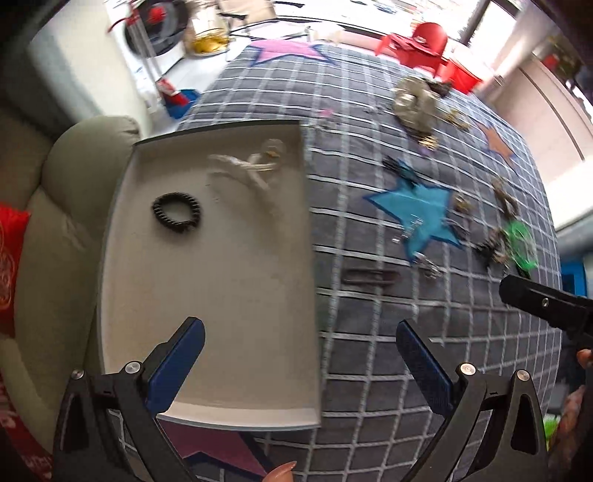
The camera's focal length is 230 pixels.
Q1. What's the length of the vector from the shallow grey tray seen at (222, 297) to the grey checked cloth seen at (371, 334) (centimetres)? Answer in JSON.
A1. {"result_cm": 14.3}

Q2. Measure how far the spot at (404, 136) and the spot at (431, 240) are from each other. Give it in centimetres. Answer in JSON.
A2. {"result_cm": 15.8}

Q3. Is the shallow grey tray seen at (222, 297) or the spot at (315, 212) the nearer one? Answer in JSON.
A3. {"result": "shallow grey tray seen at (222, 297)"}

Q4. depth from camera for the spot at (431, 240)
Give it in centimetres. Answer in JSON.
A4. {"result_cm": 23.0}

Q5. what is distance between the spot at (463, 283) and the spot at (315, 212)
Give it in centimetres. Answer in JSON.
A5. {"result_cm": 19.4}

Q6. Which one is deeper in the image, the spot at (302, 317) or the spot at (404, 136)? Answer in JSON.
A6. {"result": "spot at (404, 136)"}

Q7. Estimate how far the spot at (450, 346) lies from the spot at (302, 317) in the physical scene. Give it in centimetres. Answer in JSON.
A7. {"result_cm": 17.2}

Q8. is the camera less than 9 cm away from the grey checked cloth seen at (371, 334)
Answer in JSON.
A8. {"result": false}

